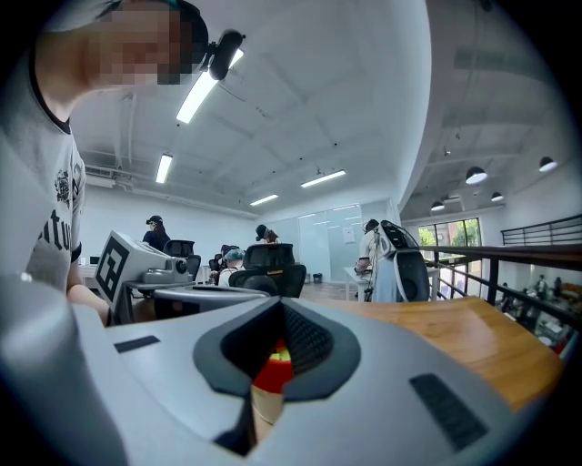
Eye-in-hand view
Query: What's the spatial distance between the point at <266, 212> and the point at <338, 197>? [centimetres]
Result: roughly 314.4 centimetres
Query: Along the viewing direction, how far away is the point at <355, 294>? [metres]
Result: Looks like 2.785 metres.
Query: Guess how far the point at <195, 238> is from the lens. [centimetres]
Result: 408.1 centimetres from the camera.
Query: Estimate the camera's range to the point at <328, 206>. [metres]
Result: The camera is 4.363 metres from the point at <328, 206>.
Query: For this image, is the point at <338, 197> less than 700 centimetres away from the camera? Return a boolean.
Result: True
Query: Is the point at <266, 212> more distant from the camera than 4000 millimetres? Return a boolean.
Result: True
